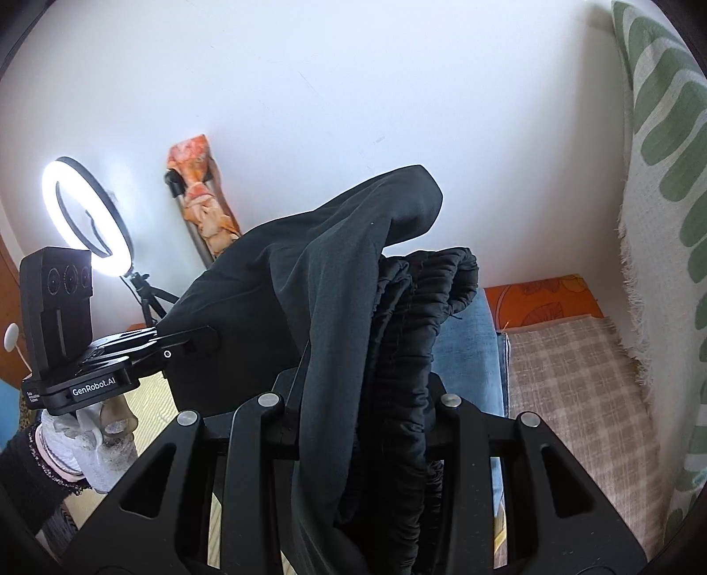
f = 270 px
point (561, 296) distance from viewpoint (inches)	12
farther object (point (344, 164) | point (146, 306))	point (146, 306)
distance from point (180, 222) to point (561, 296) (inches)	23
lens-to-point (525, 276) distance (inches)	13
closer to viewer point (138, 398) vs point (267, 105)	point (267, 105)
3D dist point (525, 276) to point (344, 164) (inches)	12
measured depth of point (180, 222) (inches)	14
